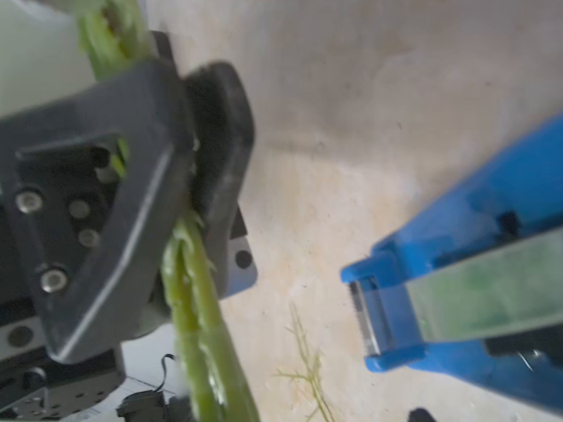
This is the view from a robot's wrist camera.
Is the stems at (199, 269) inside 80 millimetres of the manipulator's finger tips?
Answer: Yes
